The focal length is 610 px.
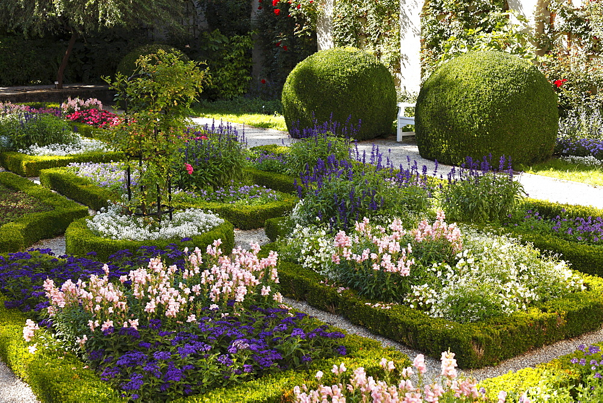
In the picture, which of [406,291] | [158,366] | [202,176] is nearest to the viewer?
[158,366]

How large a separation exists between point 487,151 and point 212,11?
1338 centimetres

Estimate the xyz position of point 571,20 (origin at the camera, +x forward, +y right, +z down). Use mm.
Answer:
(10875, 4805, -3226)

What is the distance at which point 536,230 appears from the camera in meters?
5.73

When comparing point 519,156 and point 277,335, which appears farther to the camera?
point 519,156

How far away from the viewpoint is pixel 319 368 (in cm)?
342

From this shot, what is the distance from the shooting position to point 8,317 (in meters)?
4.14

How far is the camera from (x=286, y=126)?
1273cm

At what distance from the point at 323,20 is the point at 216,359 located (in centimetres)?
1436

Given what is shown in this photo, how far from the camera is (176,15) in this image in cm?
1880

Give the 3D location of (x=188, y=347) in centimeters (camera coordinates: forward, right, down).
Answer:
(327, -60, 78)

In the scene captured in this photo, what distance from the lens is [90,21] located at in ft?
56.3

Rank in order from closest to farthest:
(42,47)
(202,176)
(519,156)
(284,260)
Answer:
(284,260) < (202,176) < (519,156) < (42,47)

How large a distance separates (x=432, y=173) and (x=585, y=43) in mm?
4460

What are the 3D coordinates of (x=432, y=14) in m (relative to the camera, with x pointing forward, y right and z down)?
(13.35, 2.87, -4.09)

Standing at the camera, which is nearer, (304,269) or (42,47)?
(304,269)

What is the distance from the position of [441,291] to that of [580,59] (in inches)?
317

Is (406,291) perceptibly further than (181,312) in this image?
Yes

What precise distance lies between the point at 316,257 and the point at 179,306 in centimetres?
164

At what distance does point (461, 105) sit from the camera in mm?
9023

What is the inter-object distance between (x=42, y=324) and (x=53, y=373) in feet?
2.14

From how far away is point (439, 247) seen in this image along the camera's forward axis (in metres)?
4.78

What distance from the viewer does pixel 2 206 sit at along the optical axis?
702cm
